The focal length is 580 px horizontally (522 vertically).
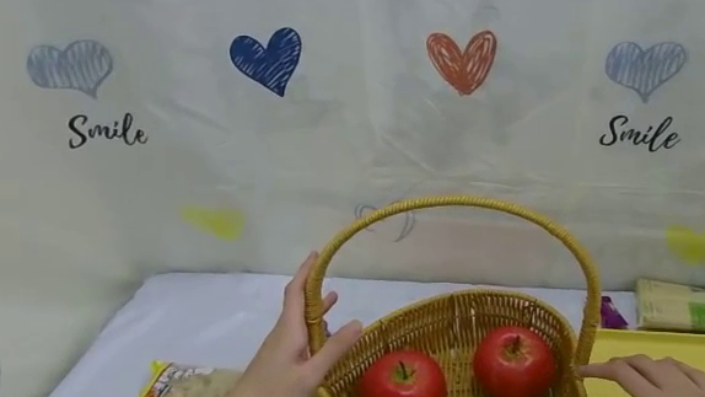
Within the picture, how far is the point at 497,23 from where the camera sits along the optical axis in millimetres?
584

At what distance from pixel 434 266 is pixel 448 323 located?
0.141 metres

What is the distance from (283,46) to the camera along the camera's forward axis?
66.2cm

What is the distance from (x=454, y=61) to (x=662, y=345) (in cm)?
43.1

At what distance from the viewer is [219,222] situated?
796 millimetres

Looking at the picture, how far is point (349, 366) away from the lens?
2.003ft

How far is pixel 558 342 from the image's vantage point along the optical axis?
574 millimetres

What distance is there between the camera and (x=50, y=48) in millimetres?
624

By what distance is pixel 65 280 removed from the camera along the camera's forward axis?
2.410 feet

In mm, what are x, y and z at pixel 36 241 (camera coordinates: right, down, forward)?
(-326, 49, 694)

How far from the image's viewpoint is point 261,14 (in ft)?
2.113

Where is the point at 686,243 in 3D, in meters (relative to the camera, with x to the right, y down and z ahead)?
(0.407, 0.062, 0.648)

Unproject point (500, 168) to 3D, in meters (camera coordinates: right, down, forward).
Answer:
(0.175, -0.039, 0.669)

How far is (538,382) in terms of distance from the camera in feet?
1.834
